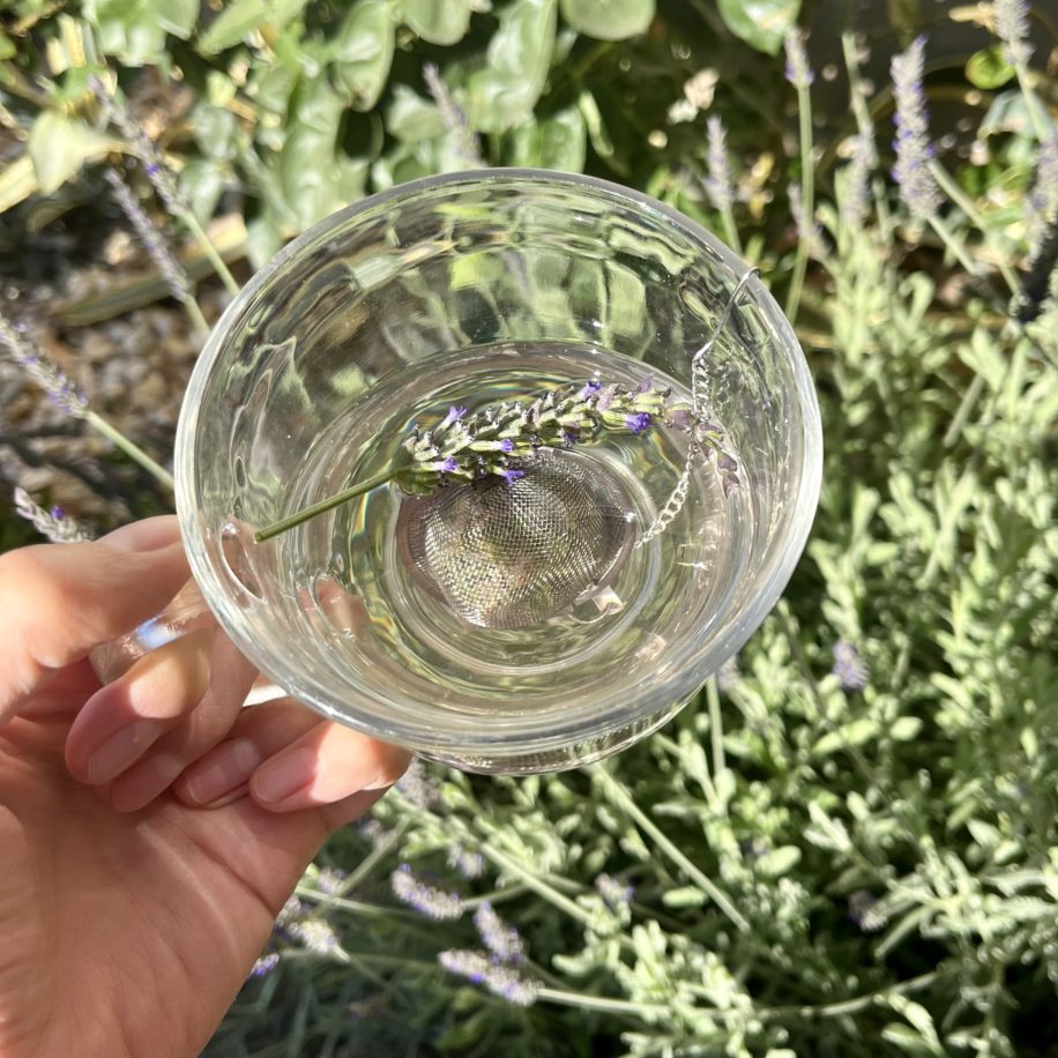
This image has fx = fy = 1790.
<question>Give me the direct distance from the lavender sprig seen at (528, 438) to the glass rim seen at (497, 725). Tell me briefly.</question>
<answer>Around 4.5 cm, point to point.</answer>
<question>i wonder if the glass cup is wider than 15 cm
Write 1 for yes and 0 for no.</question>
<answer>0</answer>
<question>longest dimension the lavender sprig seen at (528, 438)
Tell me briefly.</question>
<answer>I make the lavender sprig seen at (528, 438) about 7.1 cm.</answer>
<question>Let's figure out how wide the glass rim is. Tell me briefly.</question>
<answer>8.9 cm, roughly.</answer>
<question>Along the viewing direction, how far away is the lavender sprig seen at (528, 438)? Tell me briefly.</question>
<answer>Somewhere near 26.8 cm.</answer>
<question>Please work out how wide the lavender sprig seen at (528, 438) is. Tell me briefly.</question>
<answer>About 1.1 cm, judging by the image.</answer>
